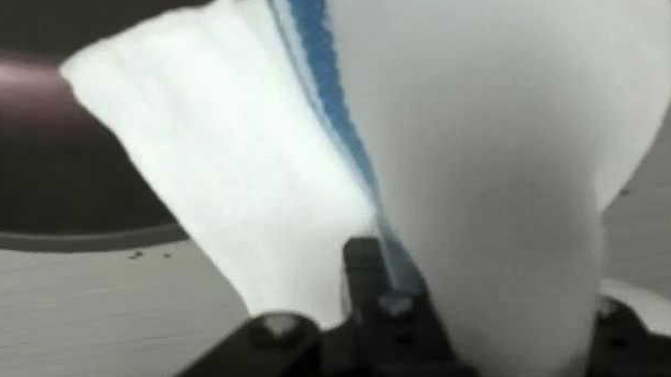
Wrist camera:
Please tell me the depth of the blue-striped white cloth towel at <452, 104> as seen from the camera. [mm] 134
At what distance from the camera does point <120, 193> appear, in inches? 10.5
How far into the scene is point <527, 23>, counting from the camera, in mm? 135
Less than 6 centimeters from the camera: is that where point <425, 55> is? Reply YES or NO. NO
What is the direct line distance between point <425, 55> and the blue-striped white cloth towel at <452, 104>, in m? 0.010
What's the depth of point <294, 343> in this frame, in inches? 4.5
